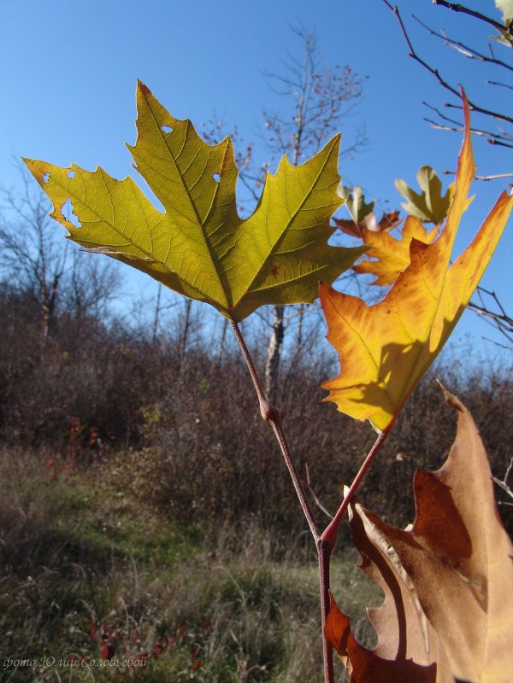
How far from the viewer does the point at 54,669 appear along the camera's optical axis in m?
2.26

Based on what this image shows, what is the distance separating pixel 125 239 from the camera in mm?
302

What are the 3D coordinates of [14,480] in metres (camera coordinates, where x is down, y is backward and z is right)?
(1.20, -4.31, -2.08)

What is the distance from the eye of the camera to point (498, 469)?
5.59 meters

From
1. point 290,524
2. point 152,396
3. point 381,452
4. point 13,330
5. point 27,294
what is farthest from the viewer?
point 27,294

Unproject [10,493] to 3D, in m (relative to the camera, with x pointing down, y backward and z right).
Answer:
(1.18, -3.89, -1.91)

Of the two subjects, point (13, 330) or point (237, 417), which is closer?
point (237, 417)

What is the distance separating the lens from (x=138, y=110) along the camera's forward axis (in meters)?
0.28

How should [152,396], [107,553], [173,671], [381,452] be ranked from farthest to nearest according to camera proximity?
[152,396]
[381,452]
[107,553]
[173,671]

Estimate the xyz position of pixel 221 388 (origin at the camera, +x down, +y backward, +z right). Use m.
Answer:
(0.58, -6.07, -0.42)

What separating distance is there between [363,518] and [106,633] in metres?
2.78

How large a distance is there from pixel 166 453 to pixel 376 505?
2134 millimetres

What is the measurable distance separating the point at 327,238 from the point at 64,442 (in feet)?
20.9

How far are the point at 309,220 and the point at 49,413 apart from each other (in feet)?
21.5

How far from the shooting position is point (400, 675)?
0.71 ft

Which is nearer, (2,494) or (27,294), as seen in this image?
(2,494)

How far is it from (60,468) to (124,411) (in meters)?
1.87

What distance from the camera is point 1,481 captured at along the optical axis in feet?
13.8

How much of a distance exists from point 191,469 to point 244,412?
2.91 ft

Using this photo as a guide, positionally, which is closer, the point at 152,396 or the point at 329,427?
the point at 329,427

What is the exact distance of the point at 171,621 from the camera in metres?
2.87

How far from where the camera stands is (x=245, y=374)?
6.63 meters

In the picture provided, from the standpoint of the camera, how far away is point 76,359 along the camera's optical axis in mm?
8227
